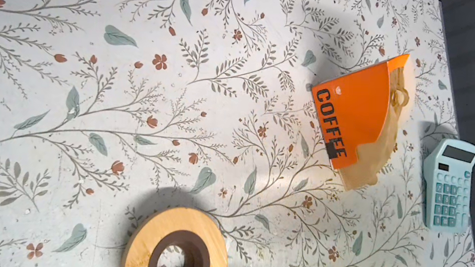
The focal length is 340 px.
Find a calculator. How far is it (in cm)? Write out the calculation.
Location: (447, 169)
Endpoints: (440, 228), (454, 139)
Span in the image = √((454 - 440)² + (228 - 139)²) = 90 px
True span ≈ 14.3 cm
Depth = focal length · true span / span in the image = 340 · 14.3 / 90 = 54.0 cm
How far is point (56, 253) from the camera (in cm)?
28.2
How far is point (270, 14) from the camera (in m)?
0.449
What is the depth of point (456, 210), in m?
0.590
